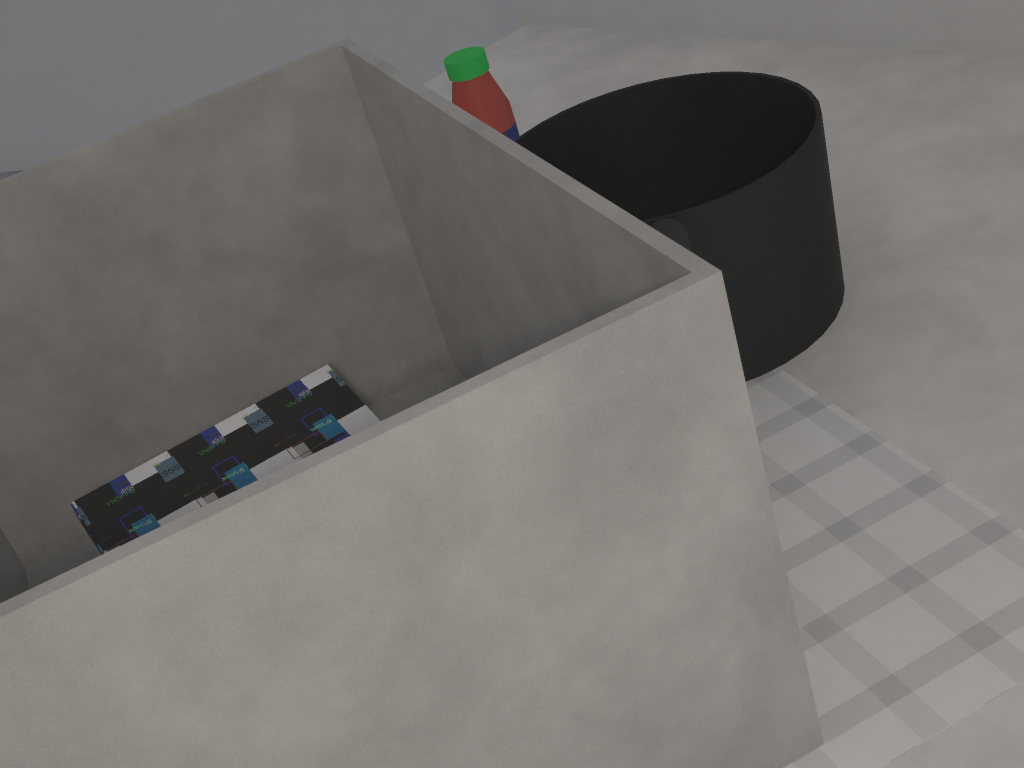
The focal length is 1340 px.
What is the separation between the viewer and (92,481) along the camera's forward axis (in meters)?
0.790

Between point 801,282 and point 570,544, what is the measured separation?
0.356 metres

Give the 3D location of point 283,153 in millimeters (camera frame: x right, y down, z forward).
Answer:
(-129, -130, 756)

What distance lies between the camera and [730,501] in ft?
1.512

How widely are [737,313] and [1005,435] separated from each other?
15.4cm

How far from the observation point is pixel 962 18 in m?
1.035

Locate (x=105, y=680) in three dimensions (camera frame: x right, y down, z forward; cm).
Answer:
(-11.9, 8.7, 39.0)

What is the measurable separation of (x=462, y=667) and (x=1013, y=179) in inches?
23.19

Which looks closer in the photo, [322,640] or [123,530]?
[322,640]

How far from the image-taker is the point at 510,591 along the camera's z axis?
43.8 cm

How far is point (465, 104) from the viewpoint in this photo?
0.939 m

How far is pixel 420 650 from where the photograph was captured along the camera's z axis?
0.433 meters

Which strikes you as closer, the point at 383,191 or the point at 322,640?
the point at 322,640

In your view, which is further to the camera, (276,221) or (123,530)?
(276,221)

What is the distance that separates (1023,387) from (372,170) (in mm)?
379

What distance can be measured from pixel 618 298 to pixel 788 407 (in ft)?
0.835

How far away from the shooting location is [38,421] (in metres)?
0.762

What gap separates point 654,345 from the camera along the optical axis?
421 millimetres

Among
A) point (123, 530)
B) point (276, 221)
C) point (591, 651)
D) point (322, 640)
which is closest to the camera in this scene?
point (322, 640)

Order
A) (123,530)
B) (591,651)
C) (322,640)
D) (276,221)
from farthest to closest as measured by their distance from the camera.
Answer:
(276,221), (123,530), (591,651), (322,640)

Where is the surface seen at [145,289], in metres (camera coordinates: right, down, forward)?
(-0.207, -0.053, 0.756)

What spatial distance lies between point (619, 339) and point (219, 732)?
17.4 cm

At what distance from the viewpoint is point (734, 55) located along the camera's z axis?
46.47 inches
